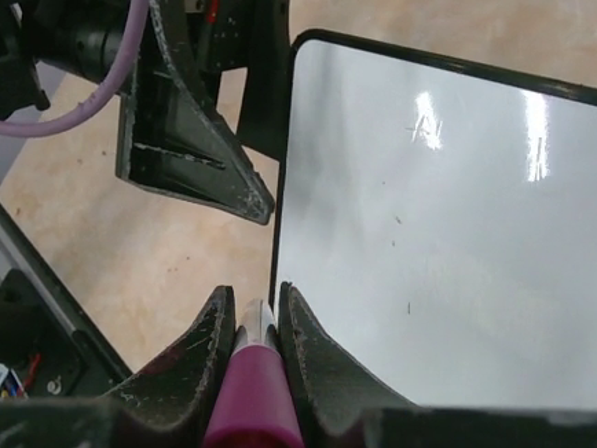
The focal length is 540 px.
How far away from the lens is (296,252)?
30.8 cm

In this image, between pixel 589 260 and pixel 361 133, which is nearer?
pixel 589 260

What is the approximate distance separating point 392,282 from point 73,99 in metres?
0.565

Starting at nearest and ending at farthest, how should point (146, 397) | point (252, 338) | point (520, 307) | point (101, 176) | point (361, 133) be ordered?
point (146, 397) → point (252, 338) → point (520, 307) → point (361, 133) → point (101, 176)

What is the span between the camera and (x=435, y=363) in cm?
27.1

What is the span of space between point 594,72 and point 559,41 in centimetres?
3.5

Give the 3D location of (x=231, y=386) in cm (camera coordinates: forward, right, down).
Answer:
(8.2, -1.0, 2.5)

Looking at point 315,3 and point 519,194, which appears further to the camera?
point 315,3

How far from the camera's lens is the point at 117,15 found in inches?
11.93

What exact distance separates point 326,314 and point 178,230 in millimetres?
237

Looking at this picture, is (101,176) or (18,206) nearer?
(101,176)

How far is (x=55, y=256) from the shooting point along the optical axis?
0.593 meters

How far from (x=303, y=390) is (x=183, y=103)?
8.54 inches

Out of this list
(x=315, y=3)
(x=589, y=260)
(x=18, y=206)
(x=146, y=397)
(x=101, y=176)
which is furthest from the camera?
(x=18, y=206)

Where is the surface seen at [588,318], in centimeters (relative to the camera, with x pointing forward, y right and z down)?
(21.7, 11.4, 3.7)

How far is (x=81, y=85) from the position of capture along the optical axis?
26.92 inches

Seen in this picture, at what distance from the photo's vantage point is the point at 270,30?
1.105 ft

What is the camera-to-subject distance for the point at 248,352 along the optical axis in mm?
101

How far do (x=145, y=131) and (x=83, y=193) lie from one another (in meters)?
0.367

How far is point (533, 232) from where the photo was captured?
22.1cm

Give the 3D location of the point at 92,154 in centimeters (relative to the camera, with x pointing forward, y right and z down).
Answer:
(61.8, -24.0, -8.1)

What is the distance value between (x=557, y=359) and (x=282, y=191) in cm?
15.8

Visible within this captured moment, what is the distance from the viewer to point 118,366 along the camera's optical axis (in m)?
0.487
